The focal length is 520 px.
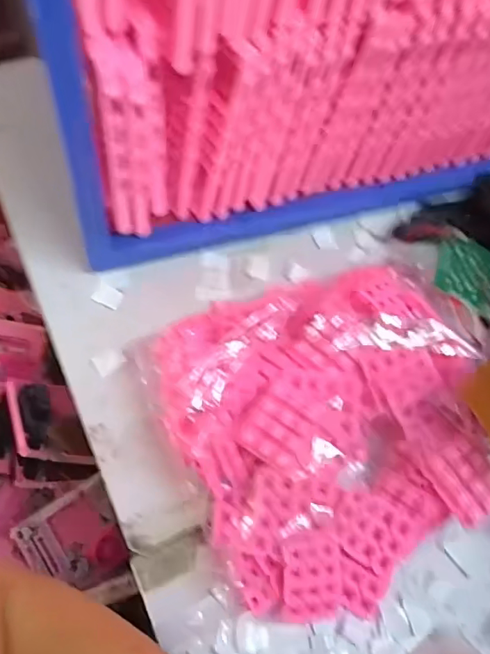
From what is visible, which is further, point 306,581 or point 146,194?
point 146,194

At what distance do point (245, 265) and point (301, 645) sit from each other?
34.2cm

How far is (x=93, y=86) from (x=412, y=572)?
0.443m

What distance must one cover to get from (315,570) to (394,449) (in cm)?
11.3

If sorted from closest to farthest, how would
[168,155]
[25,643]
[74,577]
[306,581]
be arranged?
[25,643]
[306,581]
[168,155]
[74,577]

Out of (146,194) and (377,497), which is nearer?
(377,497)

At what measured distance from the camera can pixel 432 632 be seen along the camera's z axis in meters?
0.397

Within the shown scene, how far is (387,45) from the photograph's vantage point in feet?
1.501

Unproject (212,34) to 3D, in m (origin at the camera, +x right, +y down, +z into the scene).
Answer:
(-0.026, -0.201, 0.380)

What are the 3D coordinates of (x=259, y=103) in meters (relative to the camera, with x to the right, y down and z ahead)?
(0.008, -0.178, 0.443)

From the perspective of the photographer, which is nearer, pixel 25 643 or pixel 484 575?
pixel 25 643

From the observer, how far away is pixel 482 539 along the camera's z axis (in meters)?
0.437

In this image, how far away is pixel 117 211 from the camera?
0.468m

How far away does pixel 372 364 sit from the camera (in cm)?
43.9

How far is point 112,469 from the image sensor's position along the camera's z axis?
1.349 ft

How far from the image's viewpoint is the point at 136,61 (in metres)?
0.382

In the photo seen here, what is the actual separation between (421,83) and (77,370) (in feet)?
1.308

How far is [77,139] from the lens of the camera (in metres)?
0.383

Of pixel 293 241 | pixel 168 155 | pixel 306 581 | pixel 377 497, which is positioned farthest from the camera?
pixel 293 241

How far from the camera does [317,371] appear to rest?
16.75 inches

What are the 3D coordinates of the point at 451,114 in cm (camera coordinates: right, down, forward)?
(19.2, -20.0, 54.9)

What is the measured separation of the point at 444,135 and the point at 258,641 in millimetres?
500

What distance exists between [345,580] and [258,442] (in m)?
0.128
